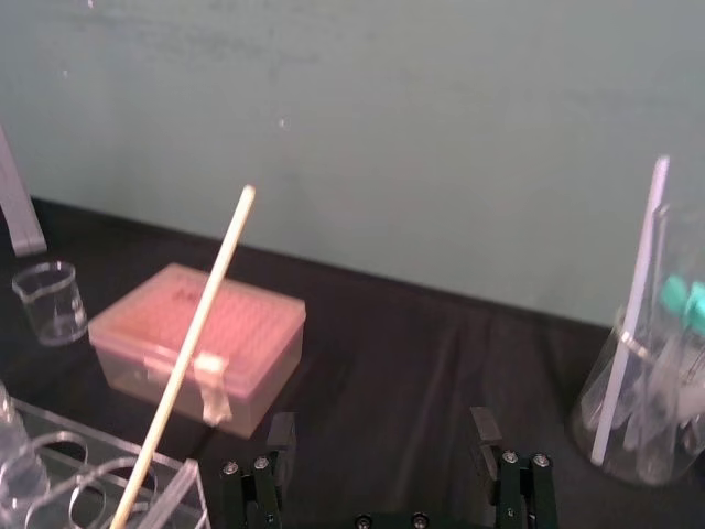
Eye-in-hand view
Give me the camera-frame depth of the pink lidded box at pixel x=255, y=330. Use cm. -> Around 28.4 centimetres.
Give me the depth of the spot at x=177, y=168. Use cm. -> Around 78.2 centimetres.
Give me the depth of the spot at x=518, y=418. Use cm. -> Around 31.0 centimetres.
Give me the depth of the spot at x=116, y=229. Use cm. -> Around 48.0 centimetres.
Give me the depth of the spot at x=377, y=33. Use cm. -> Around 58.3 centimetres.
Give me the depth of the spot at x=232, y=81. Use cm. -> Around 67.0 centimetres.
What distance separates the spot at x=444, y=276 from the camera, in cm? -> Estimated at 74.2 centimetres.
